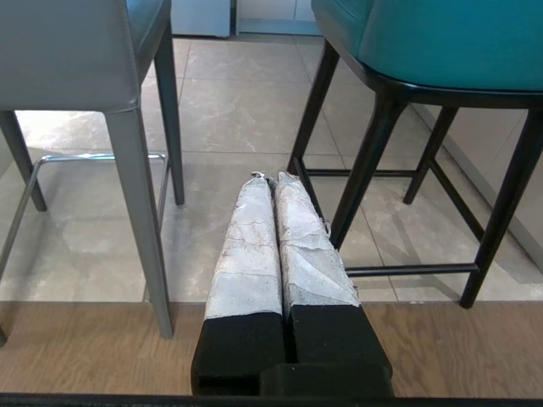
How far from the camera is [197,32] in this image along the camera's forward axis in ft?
6.72

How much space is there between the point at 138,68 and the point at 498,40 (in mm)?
427

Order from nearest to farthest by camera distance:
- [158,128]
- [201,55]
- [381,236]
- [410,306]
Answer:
[410,306] < [381,236] < [158,128] < [201,55]

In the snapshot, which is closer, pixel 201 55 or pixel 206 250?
pixel 206 250

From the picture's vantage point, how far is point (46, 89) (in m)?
0.39

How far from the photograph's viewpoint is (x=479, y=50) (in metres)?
0.47

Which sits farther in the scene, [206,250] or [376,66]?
[206,250]

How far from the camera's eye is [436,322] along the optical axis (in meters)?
0.89

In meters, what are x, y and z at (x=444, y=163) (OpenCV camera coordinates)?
(0.612, -0.142, 1.362)

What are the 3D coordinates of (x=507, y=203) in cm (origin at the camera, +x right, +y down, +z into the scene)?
(45.0, 0.0, 74.1)

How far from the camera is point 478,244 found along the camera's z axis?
43.15 inches

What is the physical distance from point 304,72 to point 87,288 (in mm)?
1471

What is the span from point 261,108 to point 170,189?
614 millimetres

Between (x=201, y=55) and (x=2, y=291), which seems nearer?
(x=2, y=291)

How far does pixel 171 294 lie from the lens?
853 mm

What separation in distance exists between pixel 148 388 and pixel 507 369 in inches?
29.92

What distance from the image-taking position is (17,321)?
0.75 metres

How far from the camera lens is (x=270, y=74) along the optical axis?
1805mm

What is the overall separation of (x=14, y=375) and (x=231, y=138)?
979 mm

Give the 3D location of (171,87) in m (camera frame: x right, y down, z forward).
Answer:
(-0.227, -0.262, 0.812)

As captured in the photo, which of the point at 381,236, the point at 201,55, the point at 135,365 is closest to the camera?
the point at 135,365

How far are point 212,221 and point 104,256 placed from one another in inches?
12.05

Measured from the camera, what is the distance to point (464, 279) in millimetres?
992
